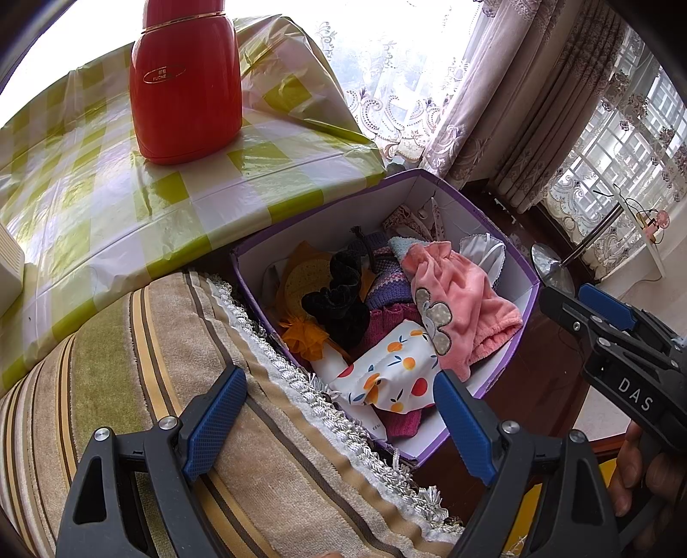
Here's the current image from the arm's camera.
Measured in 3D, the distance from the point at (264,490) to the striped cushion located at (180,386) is 5.6 centimeters.
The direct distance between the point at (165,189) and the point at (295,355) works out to 21.3 centimeters.
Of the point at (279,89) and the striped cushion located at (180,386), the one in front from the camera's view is the striped cushion located at (180,386).
